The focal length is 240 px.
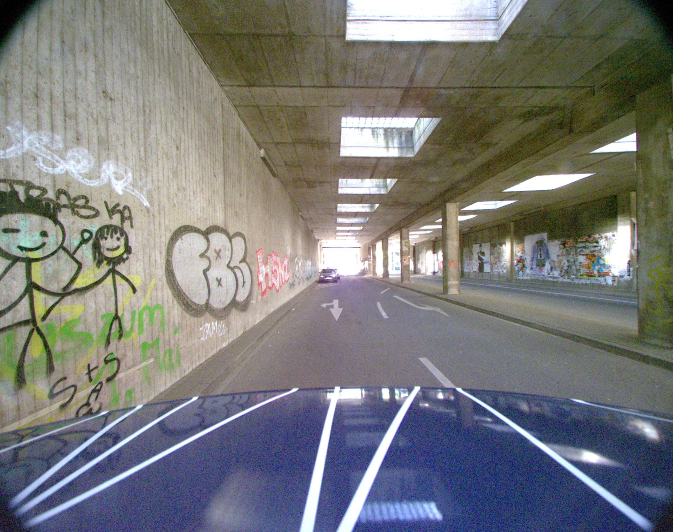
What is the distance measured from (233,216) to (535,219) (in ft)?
62.2

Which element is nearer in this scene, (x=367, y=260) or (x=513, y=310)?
(x=513, y=310)

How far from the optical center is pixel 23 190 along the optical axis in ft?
5.39

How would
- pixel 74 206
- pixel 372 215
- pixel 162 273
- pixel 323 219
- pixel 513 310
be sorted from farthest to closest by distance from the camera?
pixel 323 219, pixel 372 215, pixel 513 310, pixel 162 273, pixel 74 206

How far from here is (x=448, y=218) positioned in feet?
34.3

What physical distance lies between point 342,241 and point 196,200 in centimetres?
3029

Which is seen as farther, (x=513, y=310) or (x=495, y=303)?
(x=495, y=303)

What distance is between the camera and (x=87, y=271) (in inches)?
80.4

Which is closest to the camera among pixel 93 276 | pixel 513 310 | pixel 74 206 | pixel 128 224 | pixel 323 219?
pixel 74 206

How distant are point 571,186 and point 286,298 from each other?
13.4 meters

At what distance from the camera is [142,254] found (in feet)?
8.60

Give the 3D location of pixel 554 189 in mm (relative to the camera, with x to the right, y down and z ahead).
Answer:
(10077, -3664, 11013)

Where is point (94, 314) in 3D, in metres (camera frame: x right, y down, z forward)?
(-2.15, 0.40, 2.09)

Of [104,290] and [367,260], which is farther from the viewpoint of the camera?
[367,260]

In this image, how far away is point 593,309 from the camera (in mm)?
7976

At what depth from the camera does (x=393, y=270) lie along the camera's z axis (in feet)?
180

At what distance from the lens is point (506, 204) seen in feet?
46.2

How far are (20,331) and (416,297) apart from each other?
1180 cm

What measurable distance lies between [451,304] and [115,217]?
9.48m

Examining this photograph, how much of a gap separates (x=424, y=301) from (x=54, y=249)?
10.6m

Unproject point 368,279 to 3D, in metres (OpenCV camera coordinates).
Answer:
(3.41, 1.22, 26.30)

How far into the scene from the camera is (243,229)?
552 cm

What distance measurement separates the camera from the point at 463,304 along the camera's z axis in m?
8.62
